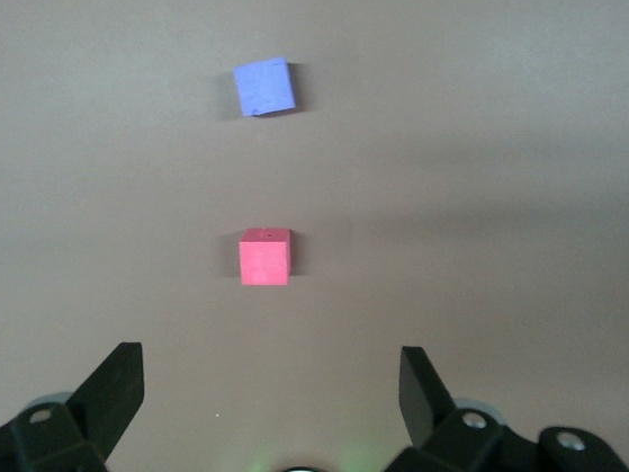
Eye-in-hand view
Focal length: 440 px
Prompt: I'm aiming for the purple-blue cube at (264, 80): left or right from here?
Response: left

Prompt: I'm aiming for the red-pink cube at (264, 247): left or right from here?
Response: left

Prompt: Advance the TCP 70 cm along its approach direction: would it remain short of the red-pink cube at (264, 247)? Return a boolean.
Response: False

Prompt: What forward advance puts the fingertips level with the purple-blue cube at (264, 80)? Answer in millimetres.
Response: 364

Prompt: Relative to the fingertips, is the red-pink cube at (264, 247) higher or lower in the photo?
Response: Higher

